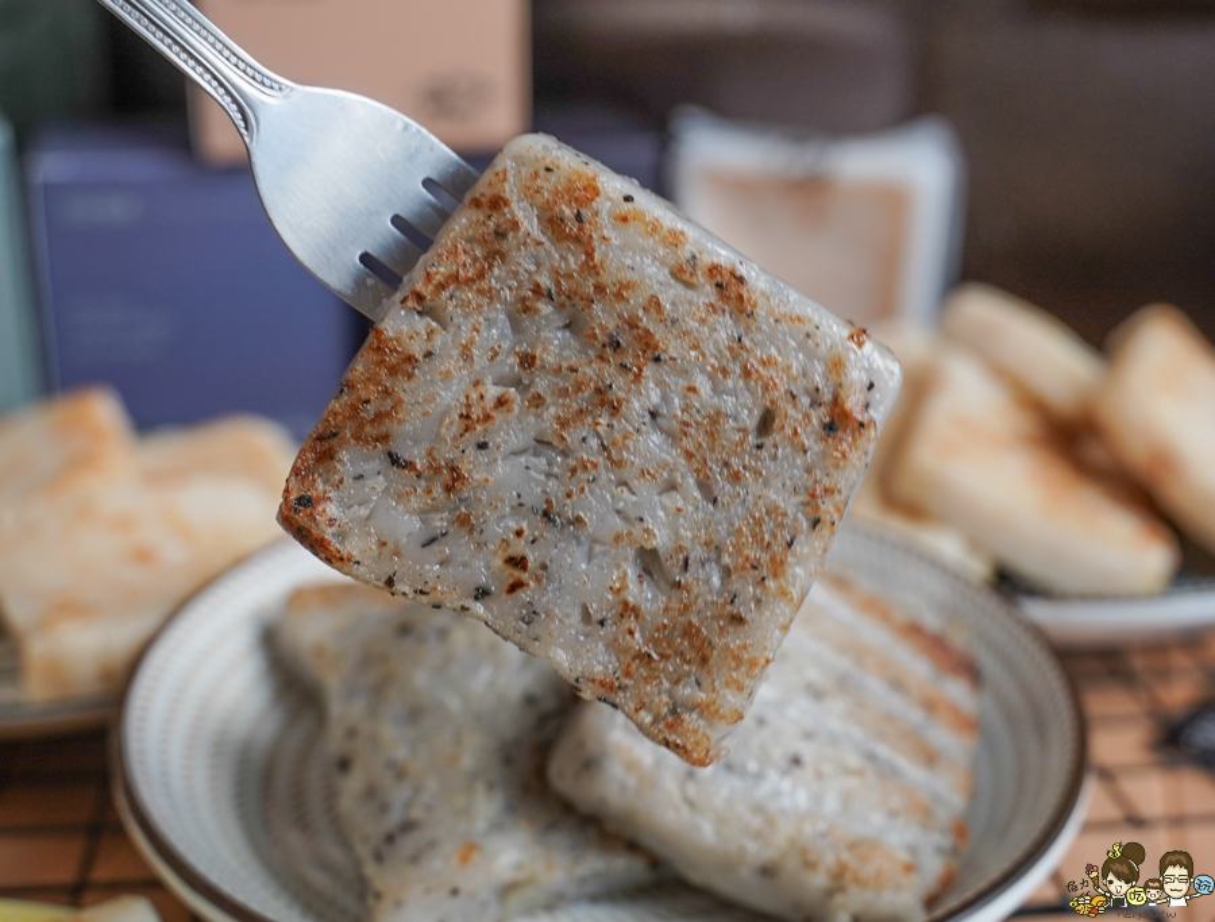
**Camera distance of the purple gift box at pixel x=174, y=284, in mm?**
480

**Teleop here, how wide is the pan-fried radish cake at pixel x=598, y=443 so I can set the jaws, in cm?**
6.9

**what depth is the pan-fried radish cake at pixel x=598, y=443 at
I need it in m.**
0.264

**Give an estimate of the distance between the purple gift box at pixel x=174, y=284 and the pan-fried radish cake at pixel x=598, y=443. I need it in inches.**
9.9

